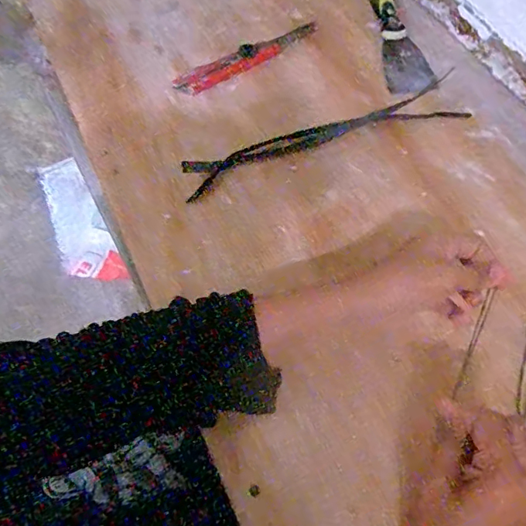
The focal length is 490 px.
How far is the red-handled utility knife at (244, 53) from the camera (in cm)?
56.9
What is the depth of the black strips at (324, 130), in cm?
51.8
